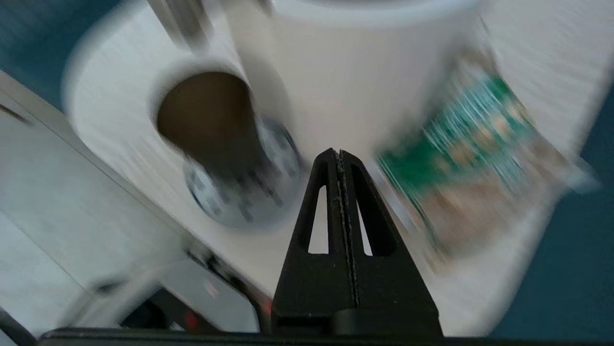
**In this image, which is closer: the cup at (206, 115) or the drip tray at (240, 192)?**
The nearer one is the cup.

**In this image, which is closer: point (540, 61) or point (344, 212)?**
The nearer one is point (344, 212).

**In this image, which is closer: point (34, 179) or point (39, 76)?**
The nearer one is point (39, 76).

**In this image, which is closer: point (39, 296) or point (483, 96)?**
The nearer one is point (483, 96).

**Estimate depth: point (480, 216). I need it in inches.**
11.3 inches from the camera.

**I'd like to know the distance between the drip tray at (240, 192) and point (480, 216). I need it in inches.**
Straight line: 9.2 inches.

